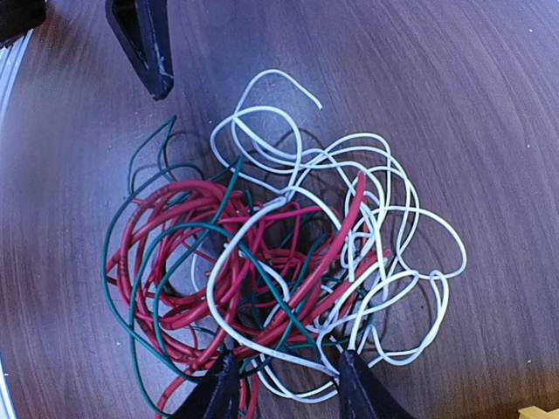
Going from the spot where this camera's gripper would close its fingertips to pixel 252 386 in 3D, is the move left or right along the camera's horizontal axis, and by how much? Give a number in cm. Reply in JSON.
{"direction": "left", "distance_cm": 1.8}

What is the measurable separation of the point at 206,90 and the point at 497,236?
214 millimetres

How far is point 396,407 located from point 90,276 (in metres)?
0.19

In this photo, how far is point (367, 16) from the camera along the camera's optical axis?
0.20m

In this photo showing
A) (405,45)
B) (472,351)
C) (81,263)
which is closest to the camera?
(472,351)

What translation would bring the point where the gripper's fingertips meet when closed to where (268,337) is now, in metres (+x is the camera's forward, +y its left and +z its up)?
(0.002, 0.007, 0.011)

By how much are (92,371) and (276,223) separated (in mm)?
161

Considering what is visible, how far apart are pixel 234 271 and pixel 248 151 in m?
0.09

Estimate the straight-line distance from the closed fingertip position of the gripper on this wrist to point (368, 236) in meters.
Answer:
0.08

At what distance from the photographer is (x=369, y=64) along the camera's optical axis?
0.610ft

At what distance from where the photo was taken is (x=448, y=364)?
135 millimetres

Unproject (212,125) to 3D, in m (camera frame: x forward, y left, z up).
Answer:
(0.183, 0.046, 0.053)

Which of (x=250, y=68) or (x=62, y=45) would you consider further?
(x=62, y=45)

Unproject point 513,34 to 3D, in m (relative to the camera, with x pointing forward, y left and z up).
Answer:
(0.188, -0.217, 0.164)

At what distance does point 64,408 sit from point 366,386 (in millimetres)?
224

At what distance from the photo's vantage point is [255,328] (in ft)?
0.48

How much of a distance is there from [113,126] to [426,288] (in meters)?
0.24

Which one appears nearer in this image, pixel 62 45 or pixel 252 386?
pixel 252 386

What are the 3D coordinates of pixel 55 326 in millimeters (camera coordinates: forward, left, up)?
(158, 165, -86)

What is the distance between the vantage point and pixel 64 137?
19.7 cm

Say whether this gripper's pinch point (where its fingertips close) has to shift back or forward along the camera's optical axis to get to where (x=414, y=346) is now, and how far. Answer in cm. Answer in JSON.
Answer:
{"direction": "forward", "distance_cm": 4.8}

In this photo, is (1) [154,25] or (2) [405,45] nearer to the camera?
(1) [154,25]

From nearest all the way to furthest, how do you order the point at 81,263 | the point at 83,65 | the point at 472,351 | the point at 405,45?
1. the point at 472,351
2. the point at 81,263
3. the point at 405,45
4. the point at 83,65

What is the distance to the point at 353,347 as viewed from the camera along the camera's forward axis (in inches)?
5.05

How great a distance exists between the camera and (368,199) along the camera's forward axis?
162 mm

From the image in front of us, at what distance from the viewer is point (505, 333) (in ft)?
0.44

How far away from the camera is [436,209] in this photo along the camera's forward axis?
15.7 centimetres
